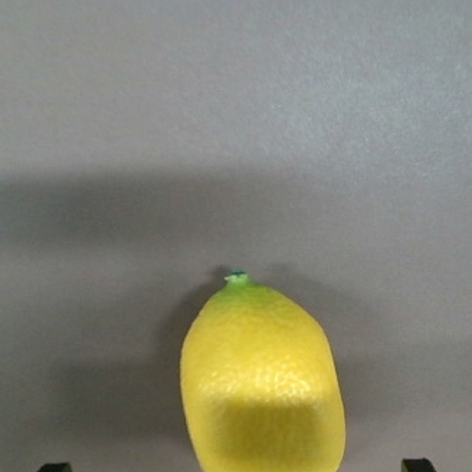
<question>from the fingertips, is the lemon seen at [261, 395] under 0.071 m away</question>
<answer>yep</answer>
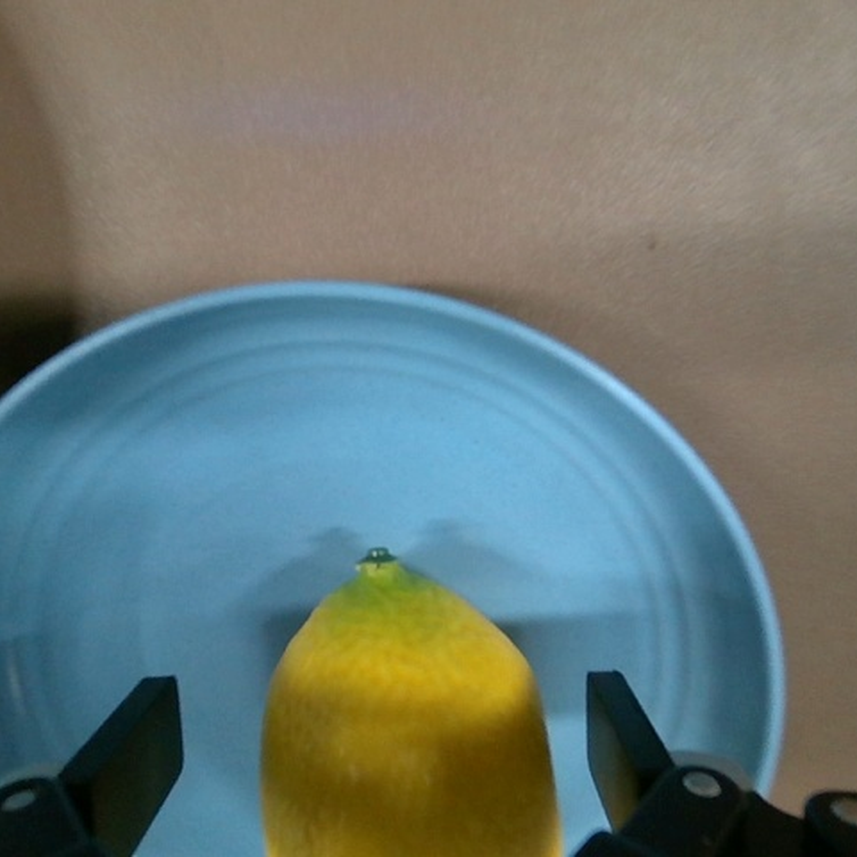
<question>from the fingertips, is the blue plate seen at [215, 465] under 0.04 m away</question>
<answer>nope</answer>
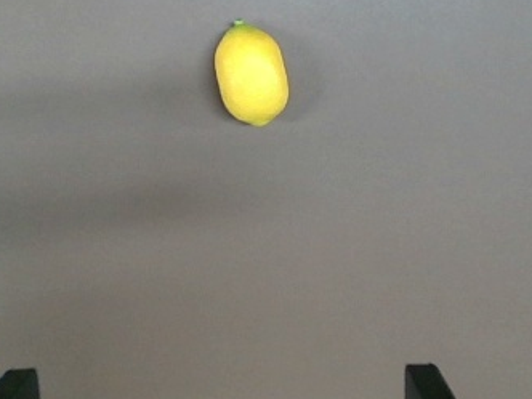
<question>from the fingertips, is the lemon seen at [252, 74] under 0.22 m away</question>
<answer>nope</answer>
